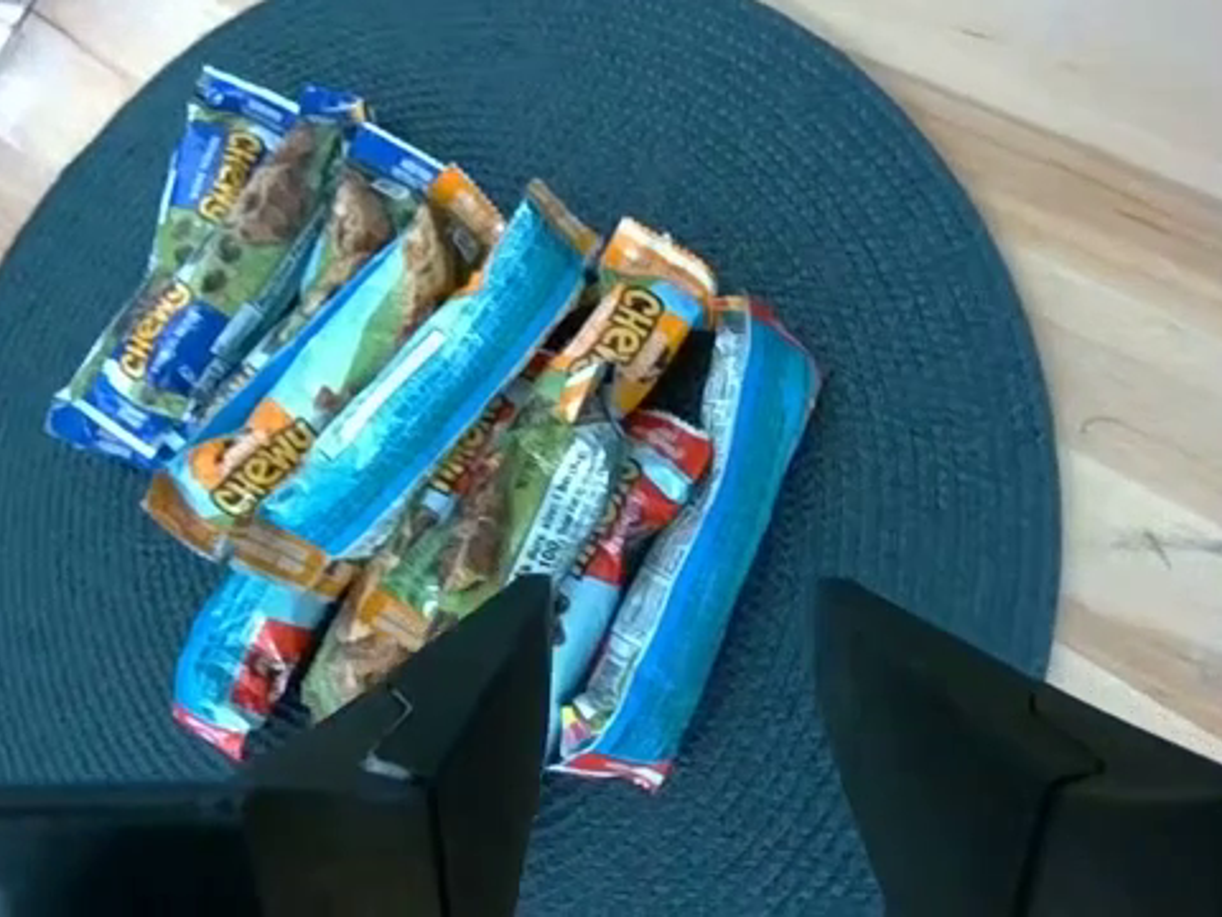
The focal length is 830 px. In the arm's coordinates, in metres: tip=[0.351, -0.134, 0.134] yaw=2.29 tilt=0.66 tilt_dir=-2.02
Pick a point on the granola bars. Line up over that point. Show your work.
Granola bars: at (464, 447)
Spot straight below the gripper: (782, 645)
Offset right in the image: about -0.082 m
Offset up in the image: about 0.056 m
Image right, in the arm's axes = (cos(yaw), sin(yaw)) = (cos(2.29), sin(2.29)) = (-0.659, 0.752)
Image up, in the arm's axes = (-sin(yaw), cos(yaw)) = (-0.752, -0.659)
Move = offset right * image right + offset up * image up = -0.082 * (-0.659, 0.752) + 0.056 * (-0.752, -0.659) = (0.012, -0.099) m
Target = tip + move = (0.351, -0.134) + (0.012, -0.099) = (0.363, -0.233) m
Length of the move = sqrt(0.012^2 + (-0.099)^2) = 0.100 m
Lined up before moving (within 0.02 m)? 0.100 >= 0.02, so no
